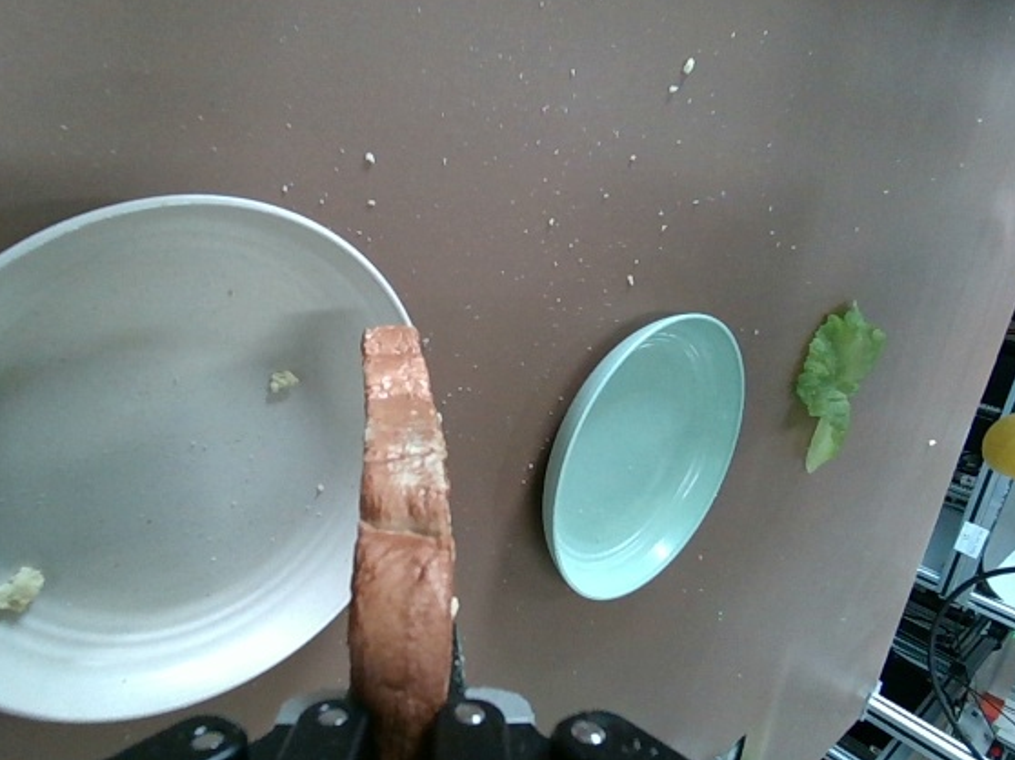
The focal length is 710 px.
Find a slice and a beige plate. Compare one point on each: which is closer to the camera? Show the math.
Slice: pixel (406, 533), depth ≈ 12.9 cm
Beige plate: pixel (108, 459), depth ≈ 24.8 cm
Depths: 12.9 < 24.8
Closer to the camera: slice
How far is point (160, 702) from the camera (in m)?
0.274
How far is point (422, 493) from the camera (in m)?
0.137
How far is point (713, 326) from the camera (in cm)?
46.2
